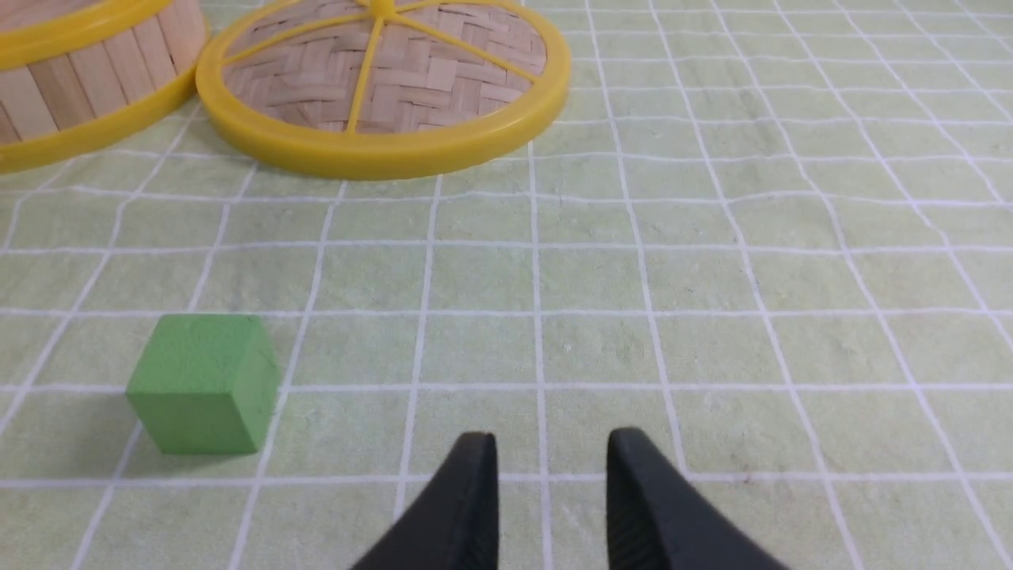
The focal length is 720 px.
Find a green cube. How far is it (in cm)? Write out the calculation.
Pixel: (202, 384)
Edge pixels: (127, 385), (279, 385)
Size in the image = 279 - 127 = 152 px
Actual size ≈ 5.1 cm
Depth = focal length × actual size / size in the image = 720 × 5.1 / 152 = 24.2 cm
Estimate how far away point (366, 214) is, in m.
0.34
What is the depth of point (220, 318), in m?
0.25
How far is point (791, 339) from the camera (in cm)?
29.2
